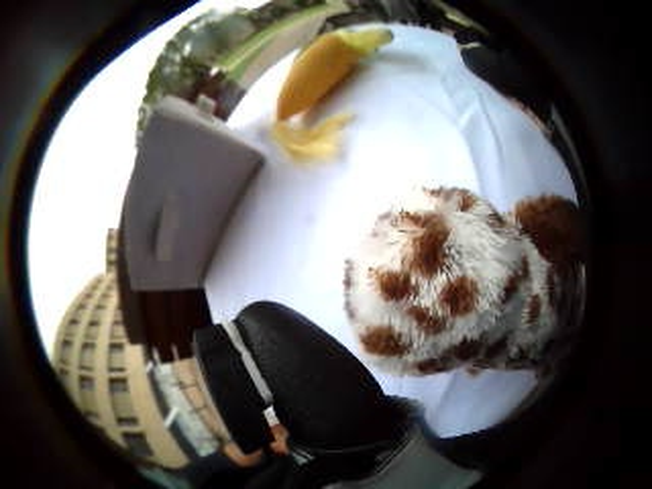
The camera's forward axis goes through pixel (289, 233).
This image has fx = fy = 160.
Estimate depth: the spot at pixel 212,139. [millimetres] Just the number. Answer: 140
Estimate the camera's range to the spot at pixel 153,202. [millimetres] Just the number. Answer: 137
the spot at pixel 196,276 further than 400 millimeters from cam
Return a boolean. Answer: false
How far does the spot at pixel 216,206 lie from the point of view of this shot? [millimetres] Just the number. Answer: 205
